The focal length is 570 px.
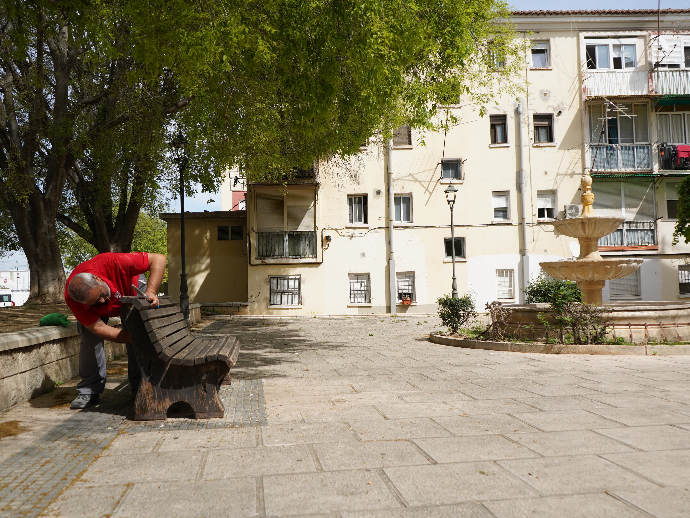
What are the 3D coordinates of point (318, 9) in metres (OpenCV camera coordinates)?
(-0.35, -3.33, 7.61)

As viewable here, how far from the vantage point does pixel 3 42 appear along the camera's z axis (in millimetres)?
12201

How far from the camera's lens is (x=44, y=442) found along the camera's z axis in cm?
438

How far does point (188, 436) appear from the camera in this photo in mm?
4568

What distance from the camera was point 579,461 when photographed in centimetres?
375

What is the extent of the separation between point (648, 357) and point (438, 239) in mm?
18072

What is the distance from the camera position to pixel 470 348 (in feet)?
36.8

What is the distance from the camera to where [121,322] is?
6397mm

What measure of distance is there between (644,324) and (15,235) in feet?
83.1

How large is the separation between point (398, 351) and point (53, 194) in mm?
11893

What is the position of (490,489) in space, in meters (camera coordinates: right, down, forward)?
(0.84, 1.33, 3.27)

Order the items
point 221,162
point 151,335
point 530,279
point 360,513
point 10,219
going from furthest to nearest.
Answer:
1. point 10,219
2. point 530,279
3. point 221,162
4. point 151,335
5. point 360,513

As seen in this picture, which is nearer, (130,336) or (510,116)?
(130,336)

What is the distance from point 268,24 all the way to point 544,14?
23.3 m

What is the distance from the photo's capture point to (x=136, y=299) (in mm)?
5042

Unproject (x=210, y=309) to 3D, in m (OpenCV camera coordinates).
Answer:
(-6.04, 2.28, 25.76)

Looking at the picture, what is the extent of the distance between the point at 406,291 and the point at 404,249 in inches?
78.0

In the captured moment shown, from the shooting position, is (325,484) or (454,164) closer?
(325,484)

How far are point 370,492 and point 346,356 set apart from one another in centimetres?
683

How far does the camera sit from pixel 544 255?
2690cm

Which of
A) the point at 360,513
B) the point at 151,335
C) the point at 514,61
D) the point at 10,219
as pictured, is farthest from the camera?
the point at 10,219

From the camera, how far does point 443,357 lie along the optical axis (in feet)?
32.1

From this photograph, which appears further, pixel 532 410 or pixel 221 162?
pixel 221 162
